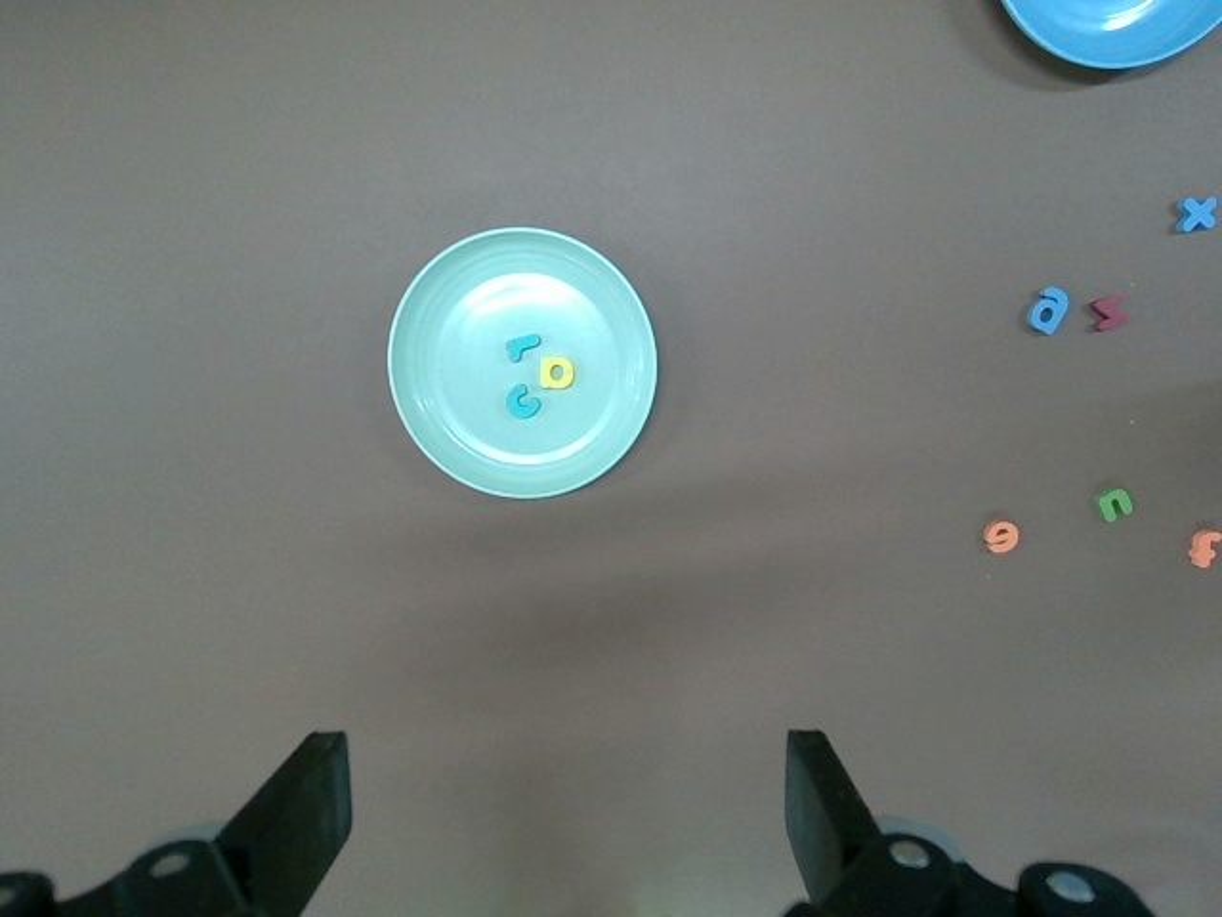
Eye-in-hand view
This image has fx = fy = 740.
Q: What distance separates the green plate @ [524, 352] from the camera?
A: 55.9 cm
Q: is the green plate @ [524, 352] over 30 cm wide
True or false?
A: false
